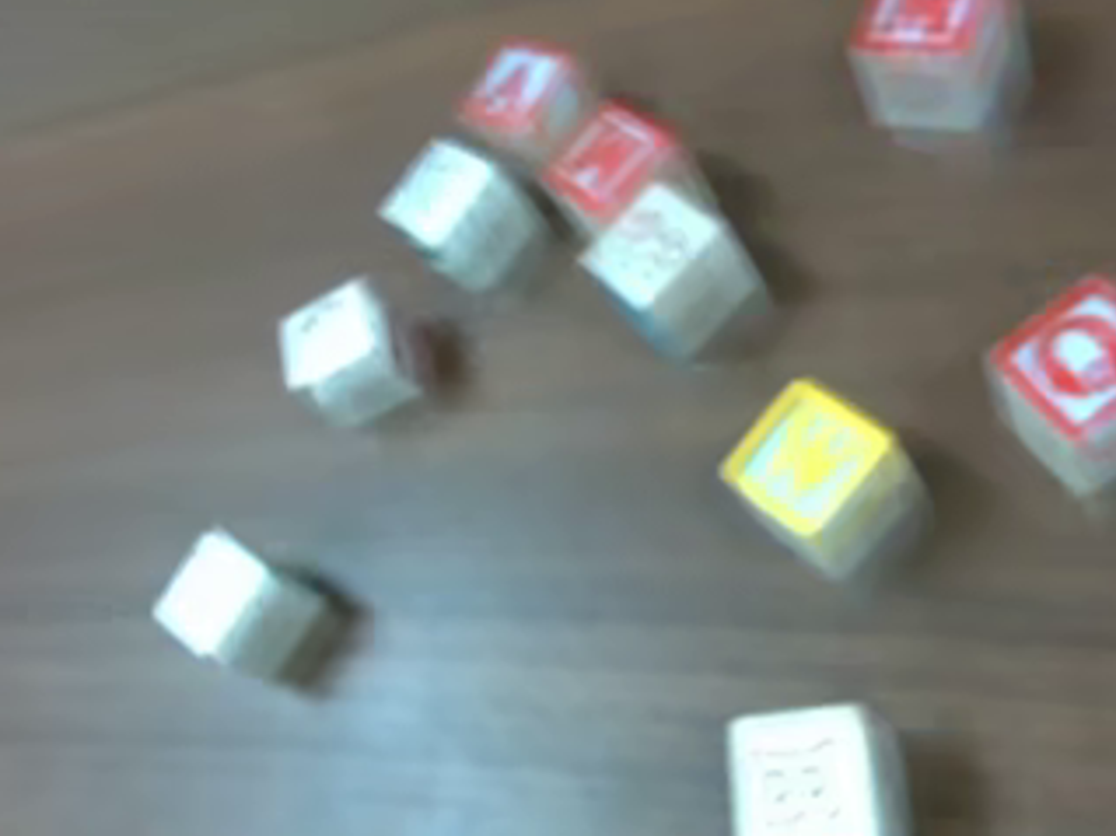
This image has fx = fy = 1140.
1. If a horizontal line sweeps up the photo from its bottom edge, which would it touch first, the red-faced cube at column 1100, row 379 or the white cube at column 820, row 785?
the white cube
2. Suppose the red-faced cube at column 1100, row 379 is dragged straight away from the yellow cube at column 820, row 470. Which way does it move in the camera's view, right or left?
right
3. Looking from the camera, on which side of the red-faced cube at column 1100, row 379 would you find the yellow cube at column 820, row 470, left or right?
left
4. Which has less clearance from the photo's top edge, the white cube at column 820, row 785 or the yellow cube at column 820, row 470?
the yellow cube
